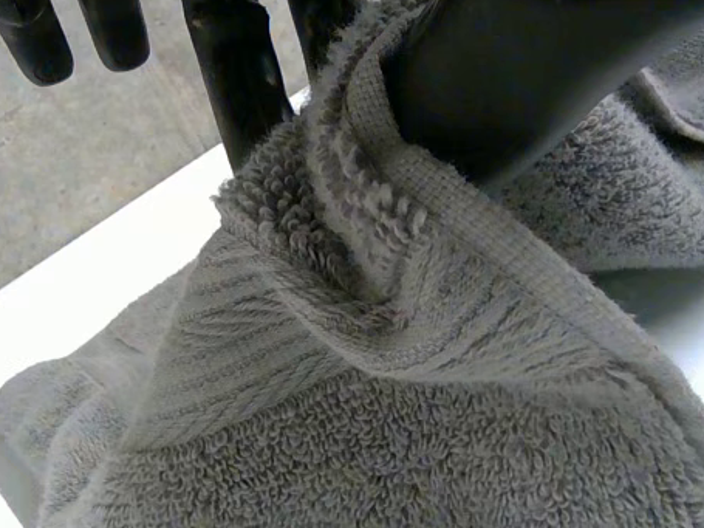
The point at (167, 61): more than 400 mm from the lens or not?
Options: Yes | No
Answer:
Yes
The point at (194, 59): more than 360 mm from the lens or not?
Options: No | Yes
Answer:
Yes
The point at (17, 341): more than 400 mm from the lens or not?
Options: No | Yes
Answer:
Yes
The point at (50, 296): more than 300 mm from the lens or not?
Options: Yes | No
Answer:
Yes
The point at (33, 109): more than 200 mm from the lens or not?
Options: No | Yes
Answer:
Yes
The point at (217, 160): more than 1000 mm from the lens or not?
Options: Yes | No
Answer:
No
